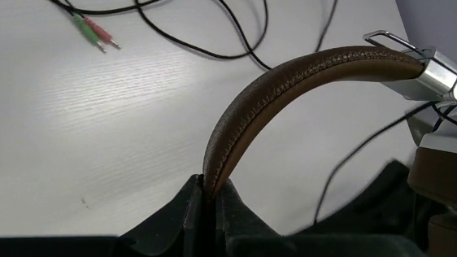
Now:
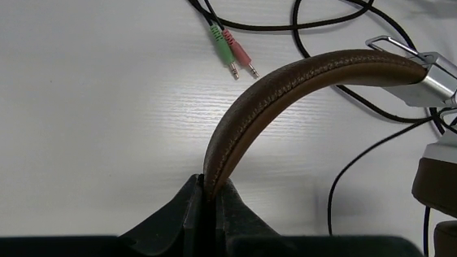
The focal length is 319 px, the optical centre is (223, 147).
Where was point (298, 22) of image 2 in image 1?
[140, 1]
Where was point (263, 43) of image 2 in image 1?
[117, 22]
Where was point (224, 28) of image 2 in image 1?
[84, 16]
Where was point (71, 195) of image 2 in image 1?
[3, 165]
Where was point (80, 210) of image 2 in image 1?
[14, 173]
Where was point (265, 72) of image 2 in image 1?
[125, 44]
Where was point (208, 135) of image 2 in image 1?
[95, 98]
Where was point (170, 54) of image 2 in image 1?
[47, 44]
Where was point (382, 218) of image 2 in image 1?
hidden
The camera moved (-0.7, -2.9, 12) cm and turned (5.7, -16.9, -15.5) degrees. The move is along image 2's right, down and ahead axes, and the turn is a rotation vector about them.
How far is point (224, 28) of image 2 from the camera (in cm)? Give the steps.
In image 1: (84, 16)
Lens distortion: small
Without the rotation = (84, 16) rotated by (-5.7, 16.9, 15.5) degrees = (219, 41)
Parallax in y = 41 - 28 = 13 px
Pixels from centre = 41 - 147 = -106 px
Depth = (focal length * move down - pixels from centre * move ahead) / parallax = (319 * (-2.9) - (-106) * 12) / 13 = (-925.1 - (-1272)) / 13 = 346.9 / 13 = 26.7 cm
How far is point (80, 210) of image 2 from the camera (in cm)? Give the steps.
In image 1: (14, 173)
Lens distortion: small
Without the rotation = (14, 173) rotated by (-5.7, 16.9, 15.5) degrees = (125, 161)
Parallax in y = 161 - 210 = -49 px
Pixels from centre = 161 - 147 = 14 px
Depth = (focal length * move down - pixels from centre * move ahead) / parallax = (319 * (-2.9) - 14 * 12) / (-49) = (-925.1 - 168) / (-49) = -1093.1 / (-49) = 22.3 cm
